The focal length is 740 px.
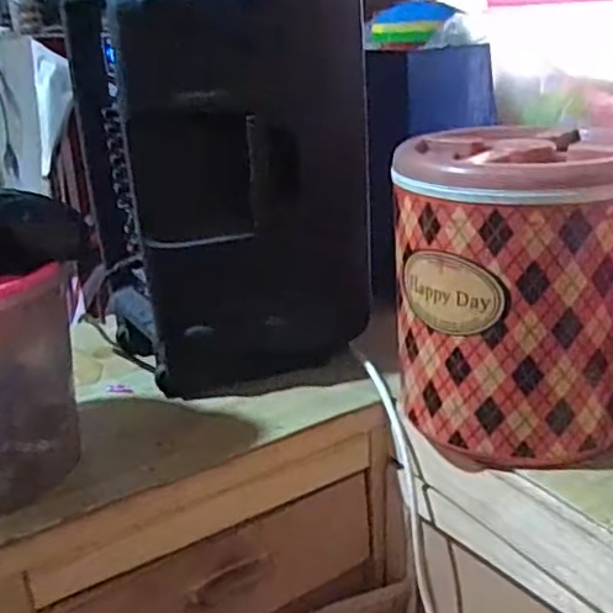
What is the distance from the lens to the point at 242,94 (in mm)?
863

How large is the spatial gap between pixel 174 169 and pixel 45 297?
0.724 ft

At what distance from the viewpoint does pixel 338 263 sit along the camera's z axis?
3.195 ft

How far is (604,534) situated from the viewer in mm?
670

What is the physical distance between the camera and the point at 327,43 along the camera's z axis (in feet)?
2.860

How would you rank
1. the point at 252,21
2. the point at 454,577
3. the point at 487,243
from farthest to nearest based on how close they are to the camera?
1. the point at 454,577
2. the point at 252,21
3. the point at 487,243

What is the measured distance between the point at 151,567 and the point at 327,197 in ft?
1.577

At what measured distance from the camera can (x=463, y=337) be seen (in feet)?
2.435

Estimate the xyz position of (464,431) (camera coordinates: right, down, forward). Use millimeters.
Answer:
(169, 133, 782)

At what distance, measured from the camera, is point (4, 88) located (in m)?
1.584

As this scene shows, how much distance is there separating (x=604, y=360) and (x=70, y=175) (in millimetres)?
1056

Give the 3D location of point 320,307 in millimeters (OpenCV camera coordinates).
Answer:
(18, 2, 975)

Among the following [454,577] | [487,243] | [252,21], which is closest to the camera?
[487,243]

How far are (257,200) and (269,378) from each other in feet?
0.792

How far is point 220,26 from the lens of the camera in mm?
837

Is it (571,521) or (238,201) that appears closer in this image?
(571,521)

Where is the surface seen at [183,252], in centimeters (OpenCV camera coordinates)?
(-15.0, -6.6, 90.7)

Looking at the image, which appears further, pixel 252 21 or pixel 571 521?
pixel 252 21

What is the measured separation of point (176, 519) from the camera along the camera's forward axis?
2.671 ft

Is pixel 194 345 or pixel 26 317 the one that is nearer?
pixel 26 317

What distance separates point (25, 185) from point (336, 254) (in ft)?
3.335

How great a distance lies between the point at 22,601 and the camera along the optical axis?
75.8 cm

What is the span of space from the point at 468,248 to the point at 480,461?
240mm
